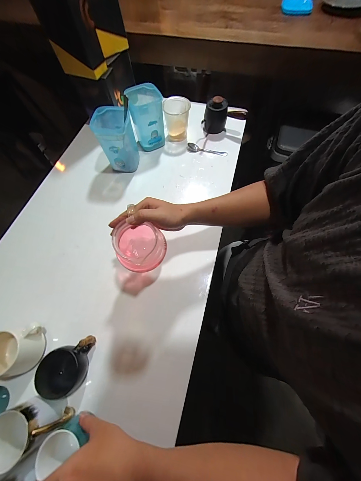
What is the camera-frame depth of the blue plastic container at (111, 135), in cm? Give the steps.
Edge pixels: (105, 106), (122, 172)
Physical size across the view ≈ 20.7 cm
Size in the image = √((122 - 105)² + (172 - 106)²) = 68 px
Focal length ≈ 180 px
Distance from the camera = focal length × physical size / size in the image = 180 × 20.7 / 68 = 54.8 cm
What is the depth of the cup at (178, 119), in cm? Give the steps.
Edge pixels: (176, 96), (176, 142)
Physical size across the view ≈ 15.6 cm
Size in the image = 142 - 96 = 46 px
Distance from the camera = focal length × physical size / size in the image = 180 × 15.6 / 46 = 61.0 cm
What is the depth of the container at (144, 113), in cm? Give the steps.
Edge pixels: (140, 84), (159, 148)
Physical size across the view ≈ 21.4 cm
Size in the image = √((159 - 140)² + (148 - 84)²) = 67 px
Distance from the camera = focal length × physical size / size in the image = 180 × 21.4 / 67 = 57.5 cm
